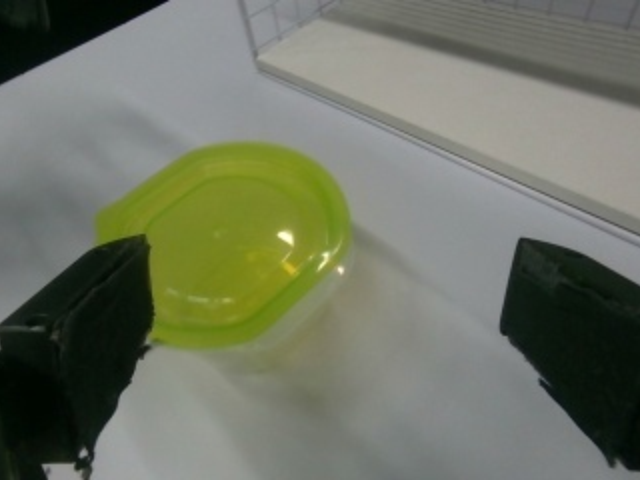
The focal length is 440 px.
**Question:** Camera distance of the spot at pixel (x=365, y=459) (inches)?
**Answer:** 6.8 in

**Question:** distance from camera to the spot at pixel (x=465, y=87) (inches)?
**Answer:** 11.5 in

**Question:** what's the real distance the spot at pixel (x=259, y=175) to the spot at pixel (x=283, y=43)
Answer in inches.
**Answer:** 8.5 in

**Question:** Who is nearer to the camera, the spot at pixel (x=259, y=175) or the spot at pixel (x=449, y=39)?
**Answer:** The spot at pixel (x=259, y=175)

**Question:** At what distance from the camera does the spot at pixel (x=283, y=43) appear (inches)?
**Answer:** 14.4 in

